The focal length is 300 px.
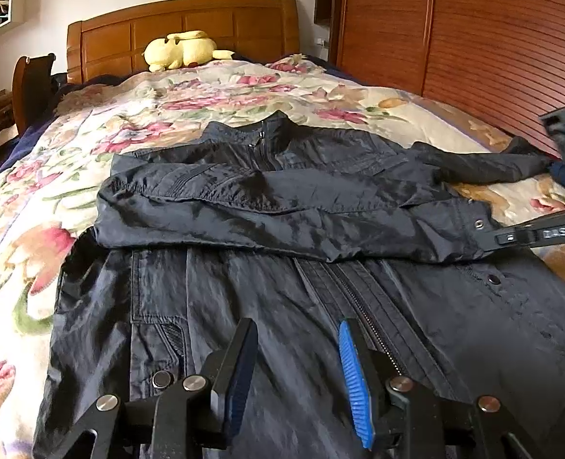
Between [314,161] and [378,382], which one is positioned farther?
[314,161]

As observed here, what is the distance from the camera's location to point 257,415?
148mm

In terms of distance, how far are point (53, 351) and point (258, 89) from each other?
40.39 inches

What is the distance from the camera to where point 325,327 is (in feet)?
0.683

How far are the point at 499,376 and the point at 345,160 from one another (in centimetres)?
37.6

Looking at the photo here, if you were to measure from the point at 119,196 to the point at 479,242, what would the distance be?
0.425 metres

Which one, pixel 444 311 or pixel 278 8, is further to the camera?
pixel 278 8

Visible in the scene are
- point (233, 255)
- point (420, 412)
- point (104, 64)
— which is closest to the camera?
point (420, 412)

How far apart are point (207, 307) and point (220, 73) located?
4.333 ft

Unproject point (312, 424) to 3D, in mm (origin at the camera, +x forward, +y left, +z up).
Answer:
(142, -16, -110)

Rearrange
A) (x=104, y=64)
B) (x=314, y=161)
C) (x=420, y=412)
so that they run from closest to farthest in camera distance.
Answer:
(x=420, y=412), (x=314, y=161), (x=104, y=64)

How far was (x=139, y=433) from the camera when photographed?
0.197ft

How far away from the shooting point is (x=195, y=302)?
0.752 feet

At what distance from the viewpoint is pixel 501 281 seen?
24.1cm

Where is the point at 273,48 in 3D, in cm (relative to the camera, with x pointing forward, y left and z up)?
(161.3, 7.2, 113.2)

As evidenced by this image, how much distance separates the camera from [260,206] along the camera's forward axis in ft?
1.123

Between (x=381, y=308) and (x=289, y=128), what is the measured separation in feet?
1.340

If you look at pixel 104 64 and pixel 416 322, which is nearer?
pixel 416 322

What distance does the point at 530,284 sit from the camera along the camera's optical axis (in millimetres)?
229

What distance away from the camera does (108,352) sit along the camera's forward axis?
7.20 inches

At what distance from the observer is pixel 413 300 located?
0.231m

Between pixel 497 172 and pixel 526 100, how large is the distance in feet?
1.519

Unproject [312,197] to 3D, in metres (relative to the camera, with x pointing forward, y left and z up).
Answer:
(0.365, -0.037, 0.039)
